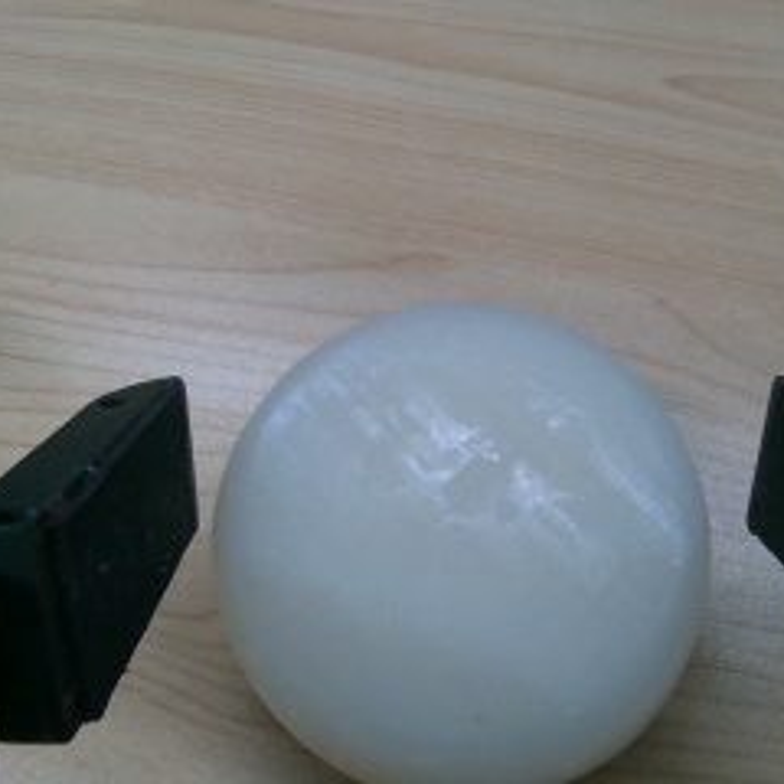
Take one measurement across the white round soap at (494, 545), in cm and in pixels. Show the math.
Real size ≈ 6.2 cm
Edges: (217, 545), (703, 545)
Apparent size = 703 - 217 = 486 px
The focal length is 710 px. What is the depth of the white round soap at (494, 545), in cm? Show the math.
Depth = focal length × real size / apparent size = 710 × 6.2 / 486 = 9.1 cm
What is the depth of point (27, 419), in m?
0.137
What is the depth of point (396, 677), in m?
0.082
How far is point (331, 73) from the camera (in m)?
0.174
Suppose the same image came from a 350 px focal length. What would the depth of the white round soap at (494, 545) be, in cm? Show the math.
Depth = focal length × real size / apparent size = 350 × 6.2 / 486 = 4.5 cm
